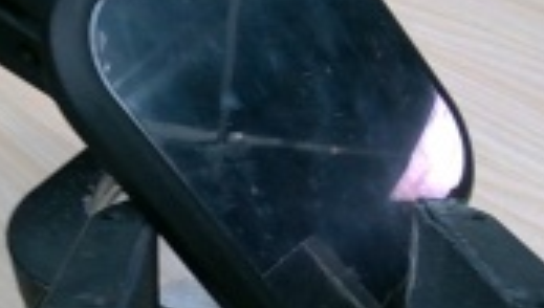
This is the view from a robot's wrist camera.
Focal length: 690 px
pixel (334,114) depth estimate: 13.8 centimetres
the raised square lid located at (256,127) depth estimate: 12.7 centimetres
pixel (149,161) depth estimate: 10.4 centimetres
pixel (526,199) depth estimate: 27.6 centimetres
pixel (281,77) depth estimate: 13.4 centimetres
